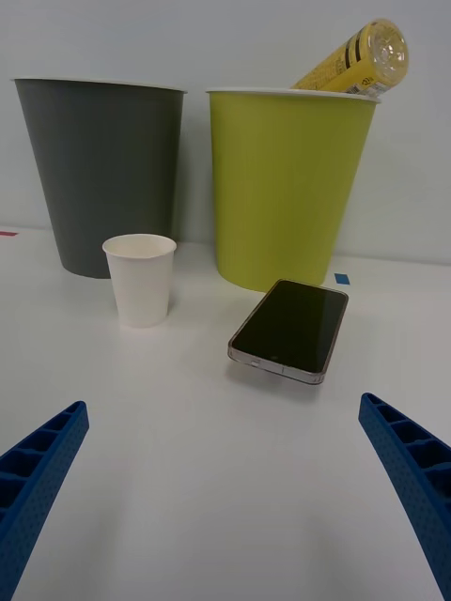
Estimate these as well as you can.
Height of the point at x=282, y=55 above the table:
11 inches.
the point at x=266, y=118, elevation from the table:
8 inches.
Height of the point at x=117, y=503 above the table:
0 inches.
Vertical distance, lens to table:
8 inches.
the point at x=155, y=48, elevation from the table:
11 inches.
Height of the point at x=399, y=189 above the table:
5 inches.
